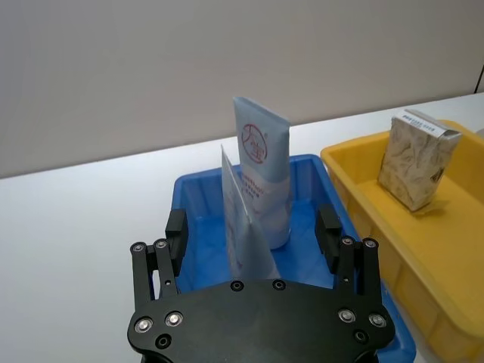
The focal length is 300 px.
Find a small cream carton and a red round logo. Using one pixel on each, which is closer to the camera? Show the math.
Small cream carton: at (420, 147), depth ≈ 31.8 cm
Red round logo: at (252, 139), depth ≈ 28.0 cm
Comparison: 28.0 < 31.8
Closer: red round logo
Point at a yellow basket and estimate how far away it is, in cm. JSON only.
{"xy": [431, 249], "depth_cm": 32.5}
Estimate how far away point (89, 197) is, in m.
0.447
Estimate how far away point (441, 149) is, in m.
0.300
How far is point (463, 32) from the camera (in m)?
0.497
